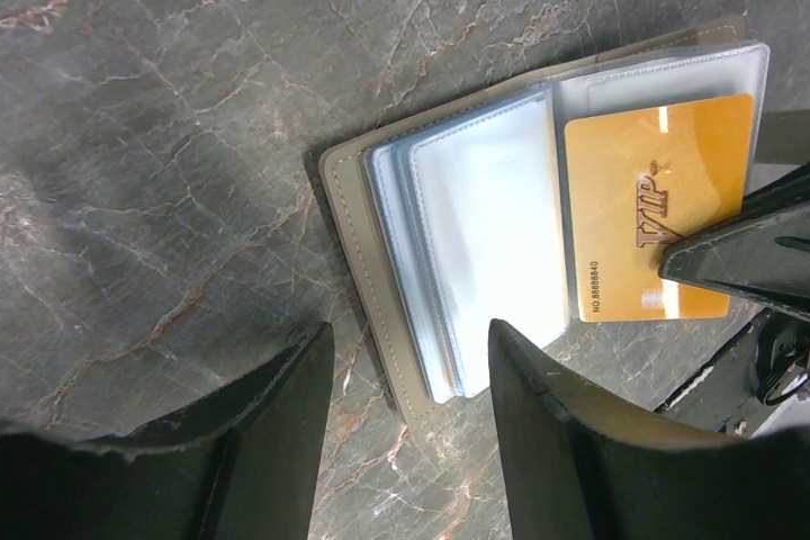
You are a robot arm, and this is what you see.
Left of the end effector or right of it, where's the gold VIP credit card near <650, 191>?
Answer: The gold VIP credit card near <650, 191>? right.
right of the claw: the card holder near <470, 225>? Reply YES or NO.
Answer: YES.
Ignoring left-right and up-down, how far ahead of the fingers along the gripper's axis is the gold VIP credit card near <650, 191>, in mm?
Answer: Close to 44 mm.
I'd like the distance from the camera to the card holder near <470, 225>. [mm]
Answer: Around 151 mm.
